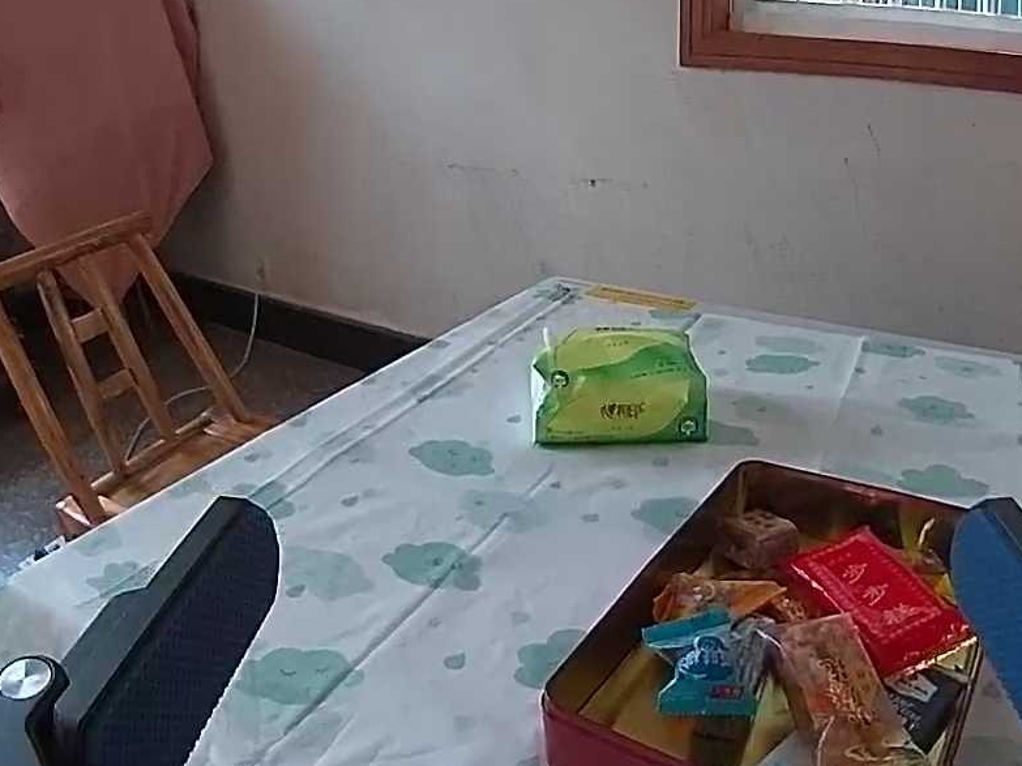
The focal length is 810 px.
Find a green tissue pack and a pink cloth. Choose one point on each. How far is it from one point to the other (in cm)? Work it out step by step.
Green tissue pack: pixel (620, 384), depth ≈ 61.0 cm
Pink cloth: pixel (64, 65), depth ≈ 175.2 cm
Difference across the image ≈ 162.6 cm
Depth difference = 175.2 − 61.0 = 114.2 cm
Distance = √(difference across the image² + depth difference²) = √(162.6² + 114.2²) = 198.7 cm
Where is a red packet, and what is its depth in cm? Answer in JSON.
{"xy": [873, 591], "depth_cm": 39.3}
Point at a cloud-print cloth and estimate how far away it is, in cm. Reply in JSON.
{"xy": [411, 638], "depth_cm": 40.5}
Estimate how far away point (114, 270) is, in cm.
191.7
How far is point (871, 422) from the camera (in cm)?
64.1
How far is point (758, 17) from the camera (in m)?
1.503
